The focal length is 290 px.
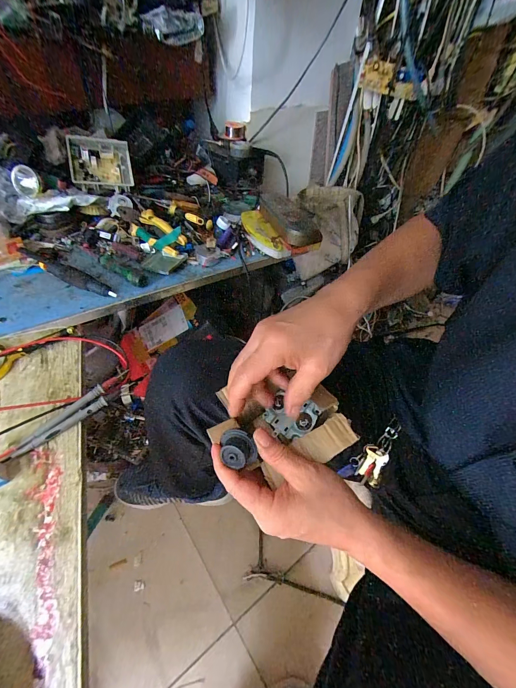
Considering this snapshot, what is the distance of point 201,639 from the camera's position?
593mm

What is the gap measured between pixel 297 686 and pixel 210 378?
604 millimetres

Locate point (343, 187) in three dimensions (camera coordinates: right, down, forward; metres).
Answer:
(0.294, -0.536, 1.007)

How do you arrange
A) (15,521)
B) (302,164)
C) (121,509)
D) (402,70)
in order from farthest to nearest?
(302,164), (402,70), (121,509), (15,521)

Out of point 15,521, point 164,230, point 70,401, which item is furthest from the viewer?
point 164,230

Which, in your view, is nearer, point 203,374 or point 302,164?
point 203,374

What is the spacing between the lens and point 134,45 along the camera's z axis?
0.70m

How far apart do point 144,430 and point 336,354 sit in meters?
0.60

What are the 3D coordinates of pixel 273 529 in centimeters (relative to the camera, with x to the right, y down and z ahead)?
(1.4, 16.6, 26.2)

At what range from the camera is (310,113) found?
0.87 meters

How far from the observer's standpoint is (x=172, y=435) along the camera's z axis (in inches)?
28.26

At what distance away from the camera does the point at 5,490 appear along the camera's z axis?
31.7cm

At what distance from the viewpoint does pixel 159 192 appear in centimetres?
68.7

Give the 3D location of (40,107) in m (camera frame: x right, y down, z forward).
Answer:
(-0.466, -0.508, 0.629)

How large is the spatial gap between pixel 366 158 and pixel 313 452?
3.480ft

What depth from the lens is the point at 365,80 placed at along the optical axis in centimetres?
80.4

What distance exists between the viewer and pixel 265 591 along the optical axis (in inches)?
24.96

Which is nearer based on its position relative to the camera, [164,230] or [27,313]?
[27,313]

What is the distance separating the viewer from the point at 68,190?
1.913 feet

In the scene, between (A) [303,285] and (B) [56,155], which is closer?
(B) [56,155]

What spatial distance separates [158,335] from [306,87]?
0.75 meters

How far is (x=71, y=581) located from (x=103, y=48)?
914 mm

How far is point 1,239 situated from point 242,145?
0.56m
